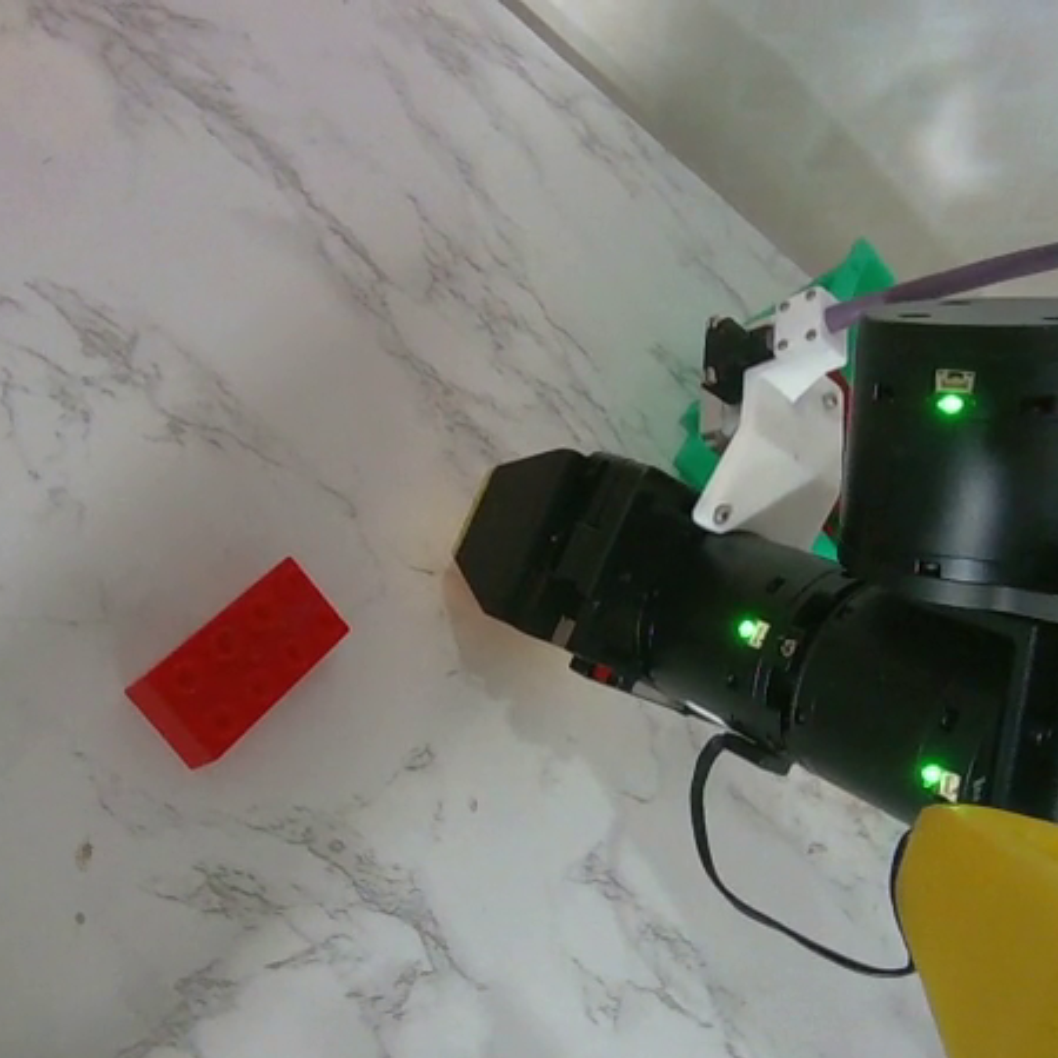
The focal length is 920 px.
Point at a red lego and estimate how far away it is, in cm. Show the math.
Location: (236, 668)
Edges: (160, 734), (322, 599)
Apparent size = √((322 − 160)² + (734 − 599)²) = 211 px
Physical size ≈ 6.4 cm
Depth = focal length × physical size ÷ apparent size = 920 × 6.4 ÷ 211 = 27.9 cm
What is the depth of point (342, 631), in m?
0.30
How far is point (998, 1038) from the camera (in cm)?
8.4
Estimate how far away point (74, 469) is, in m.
0.28
